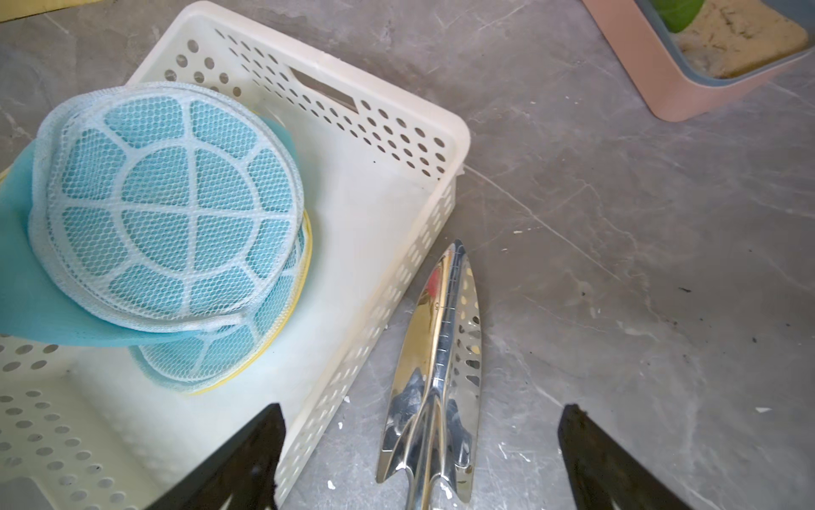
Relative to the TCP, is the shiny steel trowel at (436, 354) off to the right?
yes
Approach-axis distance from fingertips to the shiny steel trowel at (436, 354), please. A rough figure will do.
about 4 inches
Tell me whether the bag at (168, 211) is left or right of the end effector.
left
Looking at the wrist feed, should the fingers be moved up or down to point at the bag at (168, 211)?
up
